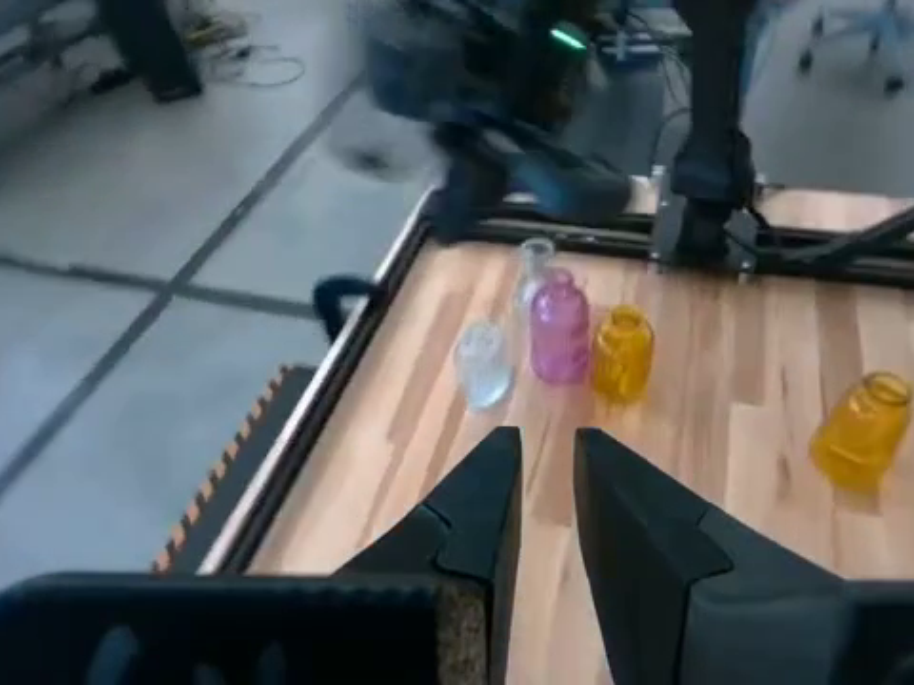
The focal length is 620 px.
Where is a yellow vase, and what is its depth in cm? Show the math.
Pixel: (623, 339)
Opposite edges: (618, 402), (626, 307)
Span in pixels = √((626 - 618)² + (402 - 307)²) = 95 px
True span ≈ 10.1 cm
Distance from the camera = focal length × true span / span in pixels = 620 × 10.1 / 95 = 65.9 cm
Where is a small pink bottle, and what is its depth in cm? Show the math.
Pixel: (560, 303)
Opposite edges: (530, 326), (587, 326)
Span in pixels = 587 - 530 = 57 px
True span ≈ 5.8 cm
Distance from the camera = focal length × true span / span in pixels = 620 × 5.8 / 57 = 63.1 cm
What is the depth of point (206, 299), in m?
2.19
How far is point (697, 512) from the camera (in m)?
0.07
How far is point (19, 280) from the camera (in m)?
2.35
